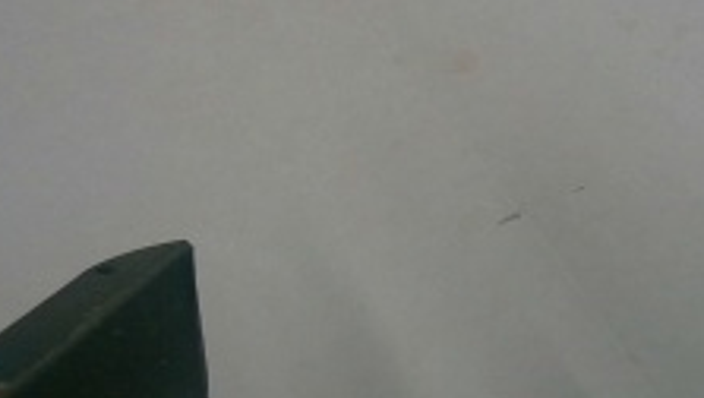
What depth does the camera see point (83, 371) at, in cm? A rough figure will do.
Maybe 7 cm.
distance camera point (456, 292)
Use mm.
161 mm, roughly.
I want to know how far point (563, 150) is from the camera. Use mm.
The depth is 176 mm.
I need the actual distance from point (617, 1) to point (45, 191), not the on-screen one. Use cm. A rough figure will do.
About 17 cm.
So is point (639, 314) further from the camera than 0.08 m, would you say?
Yes
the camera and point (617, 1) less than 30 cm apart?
Yes
